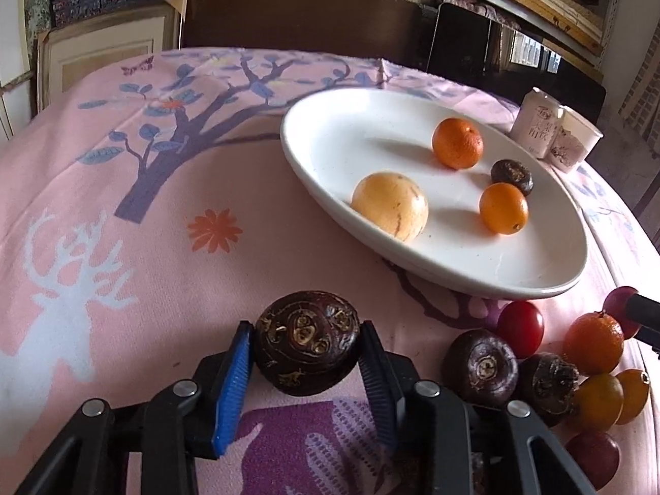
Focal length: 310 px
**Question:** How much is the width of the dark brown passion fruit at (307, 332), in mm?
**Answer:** Something like 37mm.

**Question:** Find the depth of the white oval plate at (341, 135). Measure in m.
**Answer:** That's 0.249m.

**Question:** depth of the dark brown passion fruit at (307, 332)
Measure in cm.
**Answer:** Roughly 10.7cm from the viewpoint.

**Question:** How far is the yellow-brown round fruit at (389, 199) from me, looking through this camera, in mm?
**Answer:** It's roughly 152mm from the lens.

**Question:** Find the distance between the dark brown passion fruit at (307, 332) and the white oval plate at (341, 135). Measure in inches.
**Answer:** 7.6in or so.

